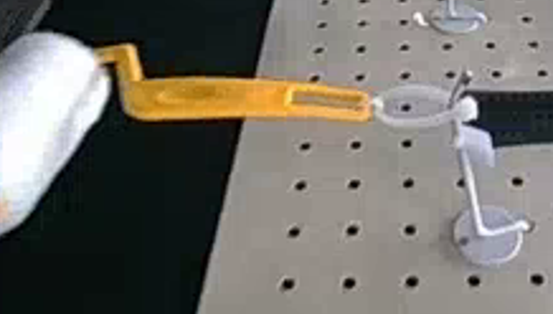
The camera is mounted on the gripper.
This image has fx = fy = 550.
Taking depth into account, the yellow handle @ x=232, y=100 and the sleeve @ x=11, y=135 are 7.5 cm apart.
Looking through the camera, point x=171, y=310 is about 34.1 cm away.
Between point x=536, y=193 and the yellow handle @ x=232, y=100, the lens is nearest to the yellow handle @ x=232, y=100.
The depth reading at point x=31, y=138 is 21.4 cm.
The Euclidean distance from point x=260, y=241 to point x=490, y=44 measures 20.4 cm.
